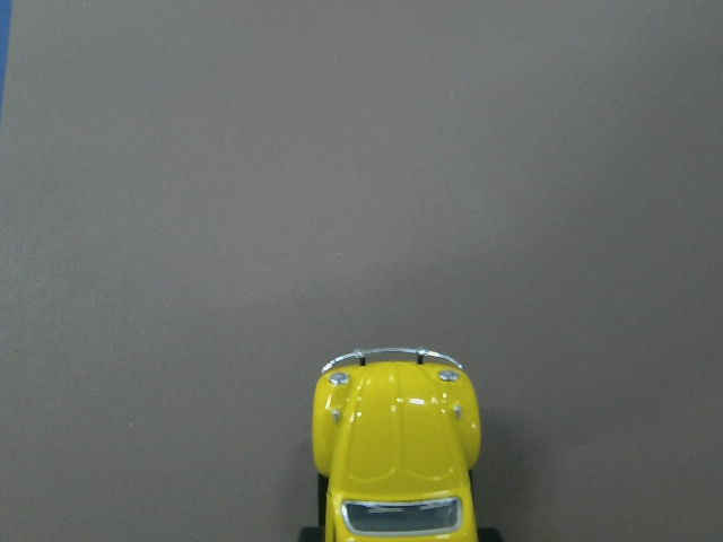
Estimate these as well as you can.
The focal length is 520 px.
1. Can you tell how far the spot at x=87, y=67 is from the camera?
Looks like 25.1 centimetres.
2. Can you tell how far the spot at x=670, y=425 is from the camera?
Looks like 19.4 centimetres.
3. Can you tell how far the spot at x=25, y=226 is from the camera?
Looks like 21.8 centimetres.
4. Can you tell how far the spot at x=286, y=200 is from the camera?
Looks like 22.7 centimetres.
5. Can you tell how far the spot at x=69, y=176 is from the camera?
Looks like 22.8 centimetres.
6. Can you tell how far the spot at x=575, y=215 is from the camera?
Looks like 22.7 centimetres.
